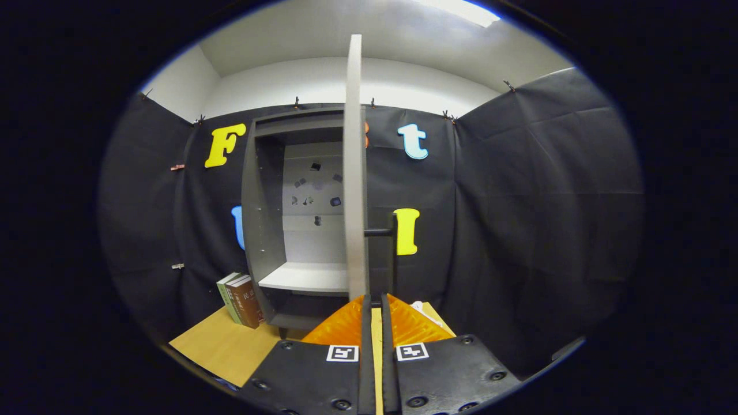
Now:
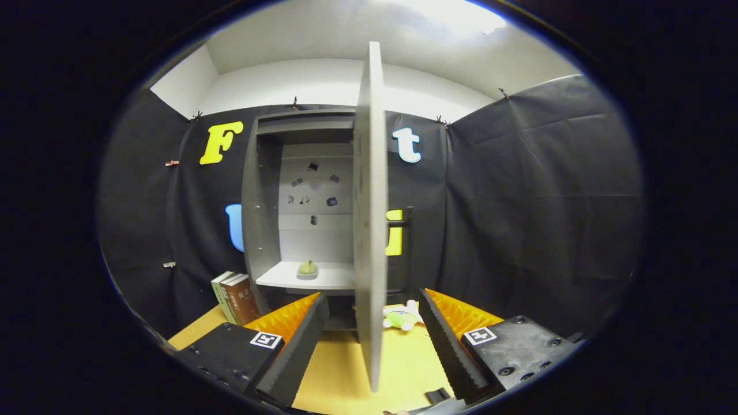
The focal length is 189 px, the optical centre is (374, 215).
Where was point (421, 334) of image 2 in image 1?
hidden
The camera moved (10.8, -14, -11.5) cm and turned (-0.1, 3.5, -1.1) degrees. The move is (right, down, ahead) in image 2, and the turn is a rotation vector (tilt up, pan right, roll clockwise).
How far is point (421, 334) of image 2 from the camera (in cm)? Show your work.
Match in image 1: hidden, so can't triangulate
Depth by eye ≈ 58.6 cm
